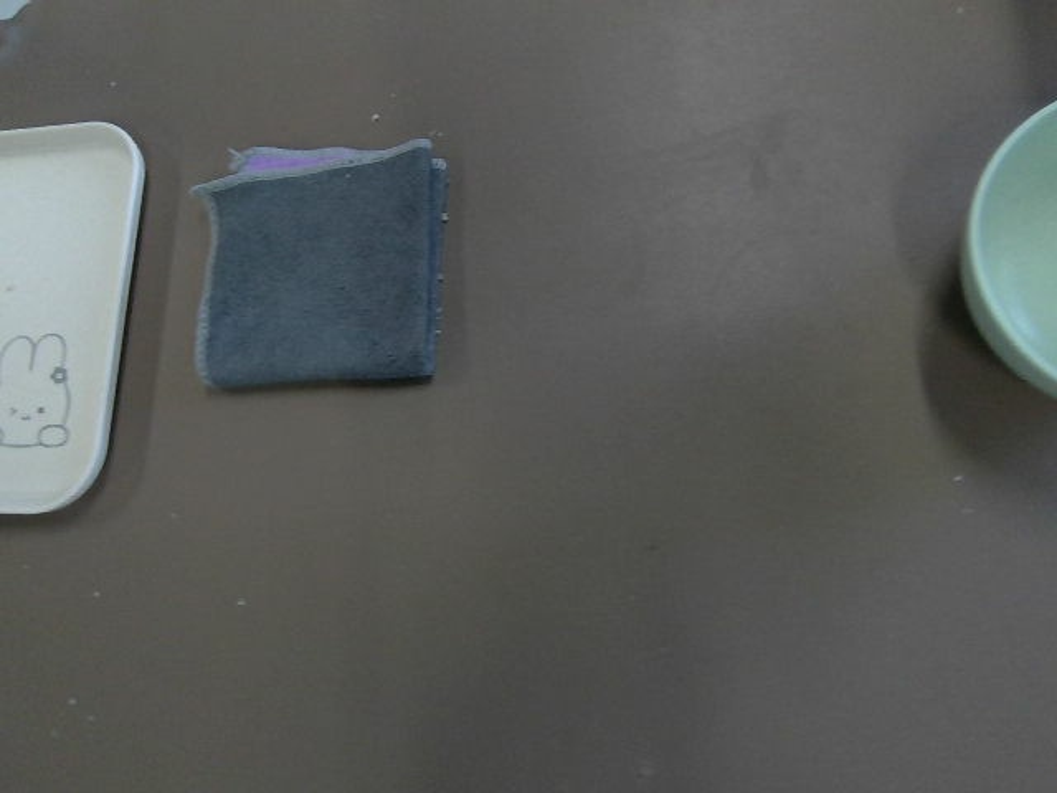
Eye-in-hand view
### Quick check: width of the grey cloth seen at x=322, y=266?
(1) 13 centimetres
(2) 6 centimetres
(1)

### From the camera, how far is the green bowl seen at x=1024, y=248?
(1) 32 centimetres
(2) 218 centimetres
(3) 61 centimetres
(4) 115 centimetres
(1)

